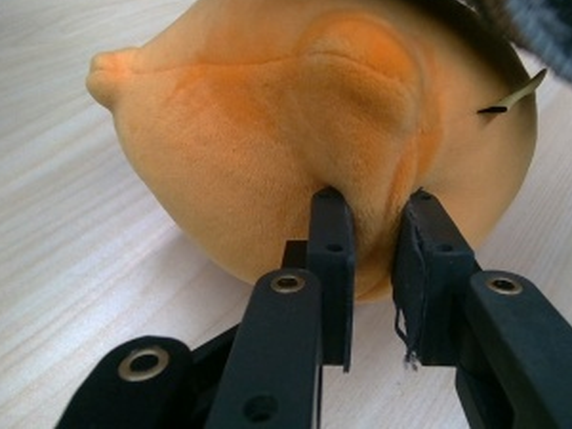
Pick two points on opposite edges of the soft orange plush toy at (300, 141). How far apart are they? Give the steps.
Physical size: about 9.8 cm
Opposite edges: (173, 219), (483, 31)
Apparent size = sqrt((483 - 173)^2 + (219 - 31)^2) = 363 px
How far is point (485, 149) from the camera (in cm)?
11.4
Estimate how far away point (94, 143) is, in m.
0.203
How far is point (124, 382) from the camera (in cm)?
5.5
